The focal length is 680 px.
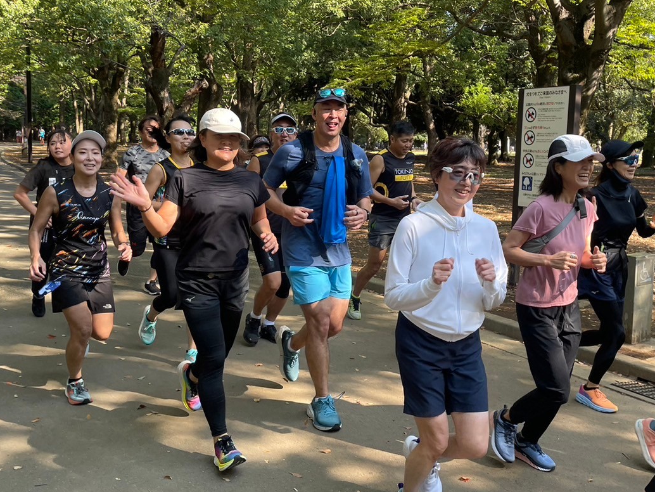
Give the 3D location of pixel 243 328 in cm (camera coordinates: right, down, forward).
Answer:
(-80, 79, 669)

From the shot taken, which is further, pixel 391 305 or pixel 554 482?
pixel 554 482

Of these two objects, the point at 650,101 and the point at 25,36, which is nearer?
the point at 25,36

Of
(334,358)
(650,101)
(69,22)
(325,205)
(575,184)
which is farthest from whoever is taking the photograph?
(650,101)

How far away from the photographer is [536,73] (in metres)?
14.6

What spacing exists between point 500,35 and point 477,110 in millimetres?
5893

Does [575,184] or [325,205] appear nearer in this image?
[575,184]

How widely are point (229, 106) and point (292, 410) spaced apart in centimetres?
3849

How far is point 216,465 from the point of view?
3.87 meters

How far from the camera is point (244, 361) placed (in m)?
5.74

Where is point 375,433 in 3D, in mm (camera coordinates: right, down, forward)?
(313, 1189, 4398)

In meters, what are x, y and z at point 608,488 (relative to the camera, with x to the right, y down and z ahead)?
(1.55, 1.34, 3.74)

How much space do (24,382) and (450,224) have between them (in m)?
3.68

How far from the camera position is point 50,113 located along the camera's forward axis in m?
75.4

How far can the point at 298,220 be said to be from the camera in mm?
4225

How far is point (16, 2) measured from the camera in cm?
1748

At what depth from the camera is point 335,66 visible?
16.7 meters

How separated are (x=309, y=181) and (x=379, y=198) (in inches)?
96.1

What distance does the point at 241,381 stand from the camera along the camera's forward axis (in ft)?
17.2

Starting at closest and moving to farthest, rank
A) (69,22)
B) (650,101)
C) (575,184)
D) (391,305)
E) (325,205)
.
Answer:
(391,305)
(575,184)
(325,205)
(69,22)
(650,101)

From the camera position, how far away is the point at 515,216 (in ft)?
28.3

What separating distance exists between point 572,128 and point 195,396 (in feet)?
16.2

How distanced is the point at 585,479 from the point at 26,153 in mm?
39770
